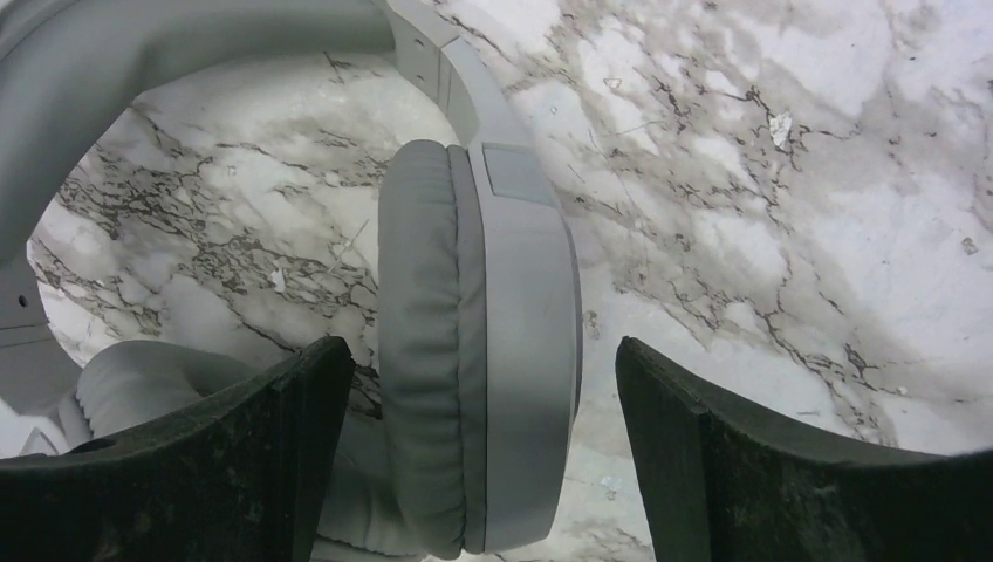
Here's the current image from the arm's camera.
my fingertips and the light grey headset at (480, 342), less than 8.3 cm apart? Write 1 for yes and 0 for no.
1
